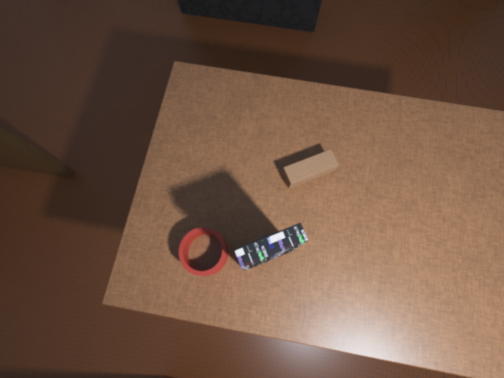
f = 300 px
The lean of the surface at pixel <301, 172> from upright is 90 degrees.
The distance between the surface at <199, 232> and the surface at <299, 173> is 0.241 meters.
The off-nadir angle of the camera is 16 degrees.
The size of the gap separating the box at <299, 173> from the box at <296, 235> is 0.112 meters.
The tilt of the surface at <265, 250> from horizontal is 0 degrees.
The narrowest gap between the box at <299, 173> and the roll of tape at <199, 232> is 0.180 meters.
